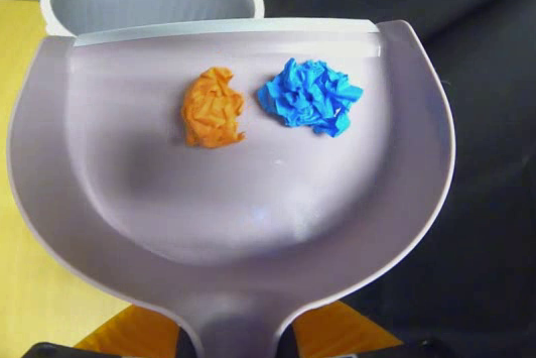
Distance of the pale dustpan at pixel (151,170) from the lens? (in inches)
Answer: Approximately 6.6in.
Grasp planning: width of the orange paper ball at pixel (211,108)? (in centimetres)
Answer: I'd say 3.3cm.
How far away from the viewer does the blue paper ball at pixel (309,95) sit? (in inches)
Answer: The blue paper ball at pixel (309,95) sits about 6.5in away.
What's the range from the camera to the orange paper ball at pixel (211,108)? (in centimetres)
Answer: The depth is 16.4cm.
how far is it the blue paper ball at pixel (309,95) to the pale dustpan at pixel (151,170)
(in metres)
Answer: It's about 0.095m.
